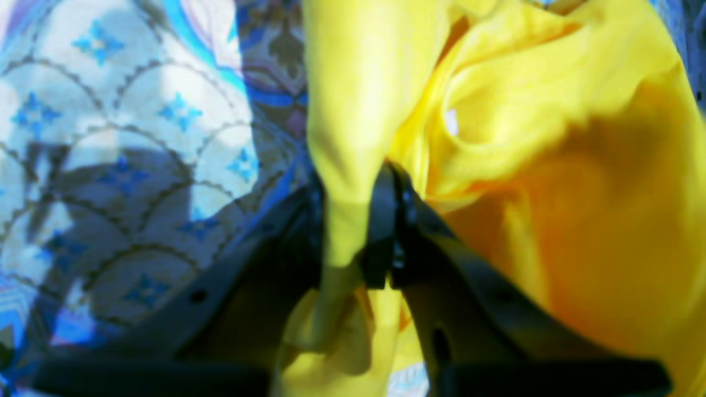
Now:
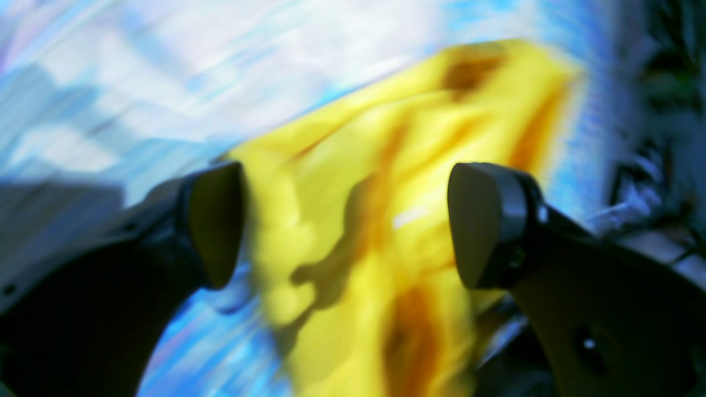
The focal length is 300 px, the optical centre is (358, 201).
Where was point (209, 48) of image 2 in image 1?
out of view
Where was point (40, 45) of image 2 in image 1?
out of view
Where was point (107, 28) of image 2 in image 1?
out of view
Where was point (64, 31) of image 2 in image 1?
out of view
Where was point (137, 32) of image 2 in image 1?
out of view
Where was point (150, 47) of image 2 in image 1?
out of view
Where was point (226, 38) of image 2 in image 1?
out of view
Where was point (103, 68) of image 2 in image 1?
out of view
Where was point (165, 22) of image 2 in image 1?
out of view
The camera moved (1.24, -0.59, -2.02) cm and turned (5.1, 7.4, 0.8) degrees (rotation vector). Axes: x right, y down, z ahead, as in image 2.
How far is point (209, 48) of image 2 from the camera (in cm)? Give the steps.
Same point in image 1: out of view, so can't triangulate
Depth by eye ≈ 13.0 cm
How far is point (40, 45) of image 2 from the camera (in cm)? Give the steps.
Same point in image 1: out of view, so can't triangulate
Depth by eye ≈ 9.8 cm
